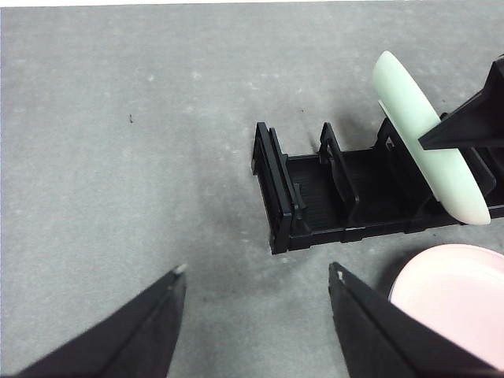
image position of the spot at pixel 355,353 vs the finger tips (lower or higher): Lower.
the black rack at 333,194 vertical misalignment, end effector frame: Down: 8.3 cm.
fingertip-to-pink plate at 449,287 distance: 32.3 cm.
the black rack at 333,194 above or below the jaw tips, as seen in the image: Above.
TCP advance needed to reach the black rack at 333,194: 28.8 cm.
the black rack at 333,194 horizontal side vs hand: Right.
